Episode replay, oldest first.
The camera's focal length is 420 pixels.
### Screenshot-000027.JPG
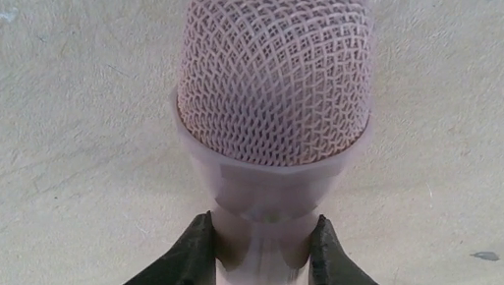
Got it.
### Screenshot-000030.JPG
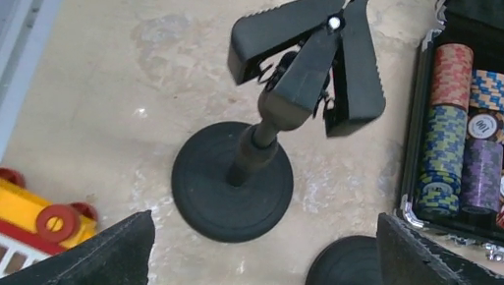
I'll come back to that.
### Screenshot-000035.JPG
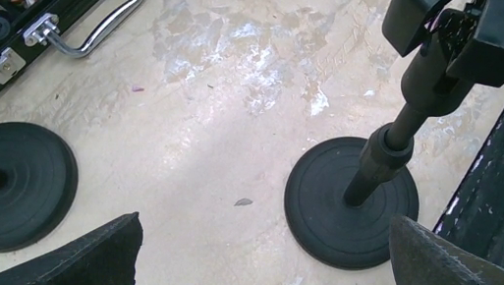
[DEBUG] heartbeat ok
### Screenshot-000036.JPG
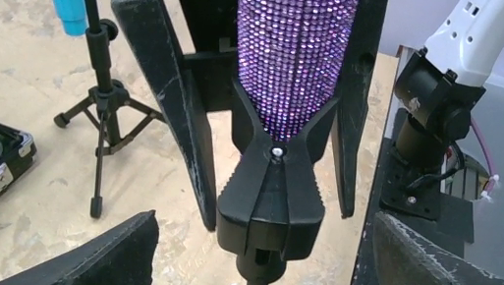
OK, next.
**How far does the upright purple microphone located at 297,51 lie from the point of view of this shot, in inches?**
5.7 in.

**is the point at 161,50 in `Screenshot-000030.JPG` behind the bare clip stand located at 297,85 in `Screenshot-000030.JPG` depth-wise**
Yep.

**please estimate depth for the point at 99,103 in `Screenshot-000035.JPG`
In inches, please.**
15.4 in.

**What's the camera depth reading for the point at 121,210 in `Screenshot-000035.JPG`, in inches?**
14.1 in.

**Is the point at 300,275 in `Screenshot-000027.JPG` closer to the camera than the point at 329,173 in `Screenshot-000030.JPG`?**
Yep.

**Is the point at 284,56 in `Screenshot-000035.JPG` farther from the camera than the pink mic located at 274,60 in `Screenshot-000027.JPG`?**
Yep.

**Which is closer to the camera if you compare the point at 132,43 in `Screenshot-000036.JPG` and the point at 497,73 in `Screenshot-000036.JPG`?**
The point at 132,43 in `Screenshot-000036.JPG`.

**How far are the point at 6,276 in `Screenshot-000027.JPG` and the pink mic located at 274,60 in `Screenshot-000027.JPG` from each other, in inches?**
7.5 in.

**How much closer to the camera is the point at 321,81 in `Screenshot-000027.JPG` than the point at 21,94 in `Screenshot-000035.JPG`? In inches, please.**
12.5 in.

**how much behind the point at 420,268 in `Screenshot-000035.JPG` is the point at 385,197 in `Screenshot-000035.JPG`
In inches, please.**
8.8 in.

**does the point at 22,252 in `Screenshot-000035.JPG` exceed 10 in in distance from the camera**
Yep.

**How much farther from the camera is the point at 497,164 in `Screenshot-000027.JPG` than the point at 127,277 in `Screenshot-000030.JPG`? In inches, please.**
1.0 in.

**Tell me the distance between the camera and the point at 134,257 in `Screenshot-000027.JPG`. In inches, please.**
7.6 in.

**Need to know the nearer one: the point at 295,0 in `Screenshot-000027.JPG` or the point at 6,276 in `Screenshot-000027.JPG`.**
The point at 295,0 in `Screenshot-000027.JPG`.

